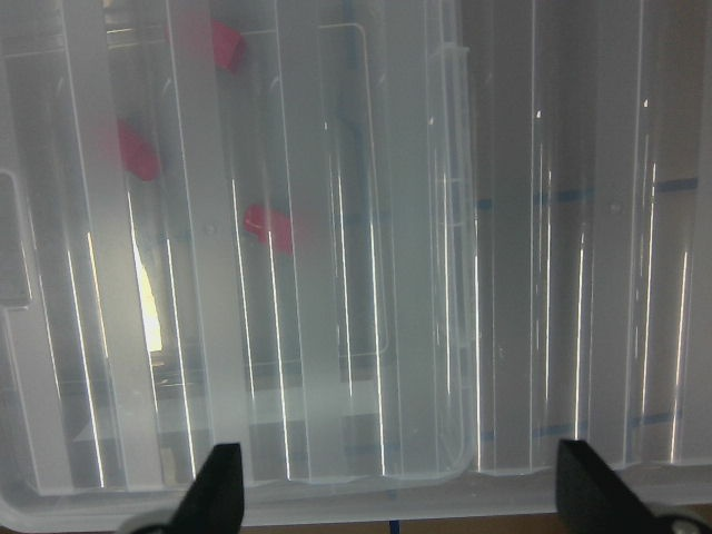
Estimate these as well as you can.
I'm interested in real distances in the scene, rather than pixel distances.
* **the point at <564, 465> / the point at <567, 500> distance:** 0.9cm
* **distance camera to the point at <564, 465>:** 14.0cm
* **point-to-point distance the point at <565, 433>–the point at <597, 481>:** 21.7cm
